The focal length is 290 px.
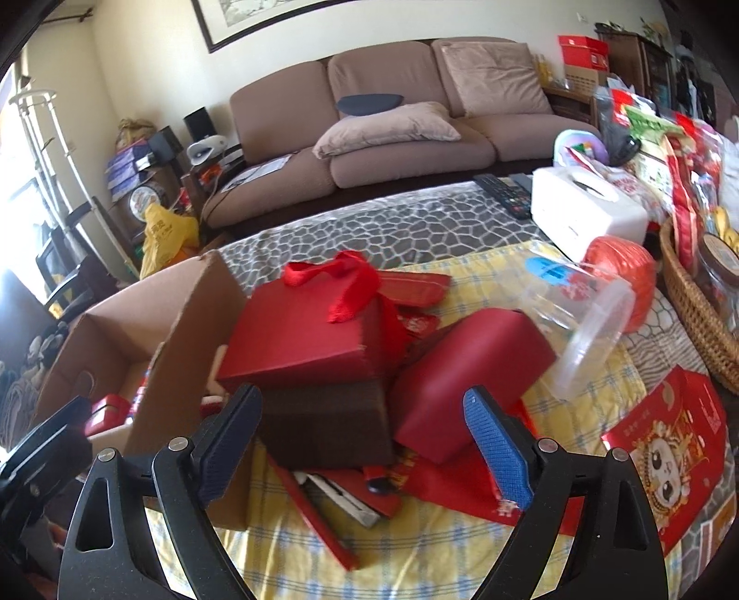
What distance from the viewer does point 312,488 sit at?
0.693 ft

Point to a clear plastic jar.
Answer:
(578, 319)

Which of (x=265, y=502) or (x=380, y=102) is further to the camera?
(x=380, y=102)

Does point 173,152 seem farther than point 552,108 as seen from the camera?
Yes

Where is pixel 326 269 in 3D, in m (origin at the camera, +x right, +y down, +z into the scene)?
(-0.031, -0.031, 0.239)

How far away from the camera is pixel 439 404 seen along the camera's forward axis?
17.6 cm

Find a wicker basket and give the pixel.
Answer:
[693,305]

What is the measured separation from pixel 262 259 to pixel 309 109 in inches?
48.56

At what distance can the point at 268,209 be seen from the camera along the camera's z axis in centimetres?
106.6

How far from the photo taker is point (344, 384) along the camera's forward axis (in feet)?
0.603

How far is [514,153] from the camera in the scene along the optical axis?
89.0 centimetres

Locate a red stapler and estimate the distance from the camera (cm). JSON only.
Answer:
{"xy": [314, 517], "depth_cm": 17.2}

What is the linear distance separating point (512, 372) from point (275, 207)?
3.616 ft

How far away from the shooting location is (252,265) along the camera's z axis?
0.528 meters

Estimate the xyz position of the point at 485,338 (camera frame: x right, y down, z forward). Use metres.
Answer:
(0.078, 0.020, 0.168)

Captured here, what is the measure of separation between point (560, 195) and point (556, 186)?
0.052ft

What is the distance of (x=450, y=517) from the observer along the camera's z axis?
0.170 meters

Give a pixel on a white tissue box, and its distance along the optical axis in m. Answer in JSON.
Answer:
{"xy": [587, 208], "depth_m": 0.256}

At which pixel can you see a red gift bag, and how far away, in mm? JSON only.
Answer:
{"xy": [305, 337], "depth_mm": 195}

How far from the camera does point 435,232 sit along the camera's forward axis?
1.487 ft

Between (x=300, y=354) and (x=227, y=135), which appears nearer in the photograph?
(x=300, y=354)

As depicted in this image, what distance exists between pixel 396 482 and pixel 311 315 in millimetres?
151

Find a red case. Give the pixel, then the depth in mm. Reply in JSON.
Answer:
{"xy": [467, 379], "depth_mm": 170}
